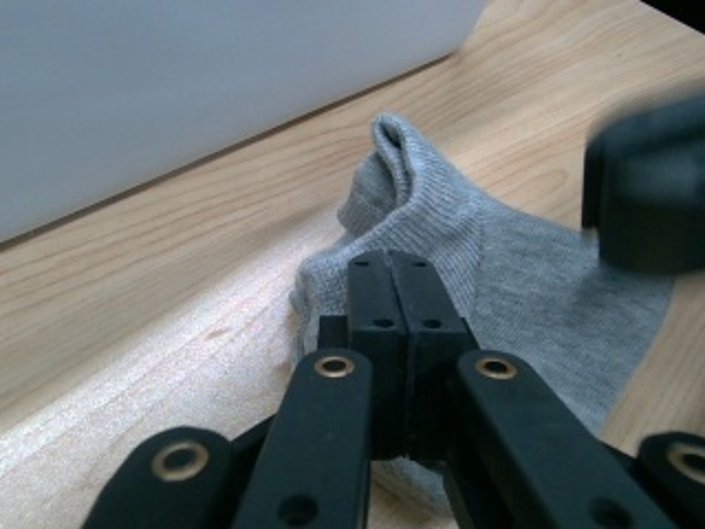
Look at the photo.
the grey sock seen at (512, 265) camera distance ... 15.7 centimeters
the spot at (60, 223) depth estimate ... 13.0 centimeters
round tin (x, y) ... not visible
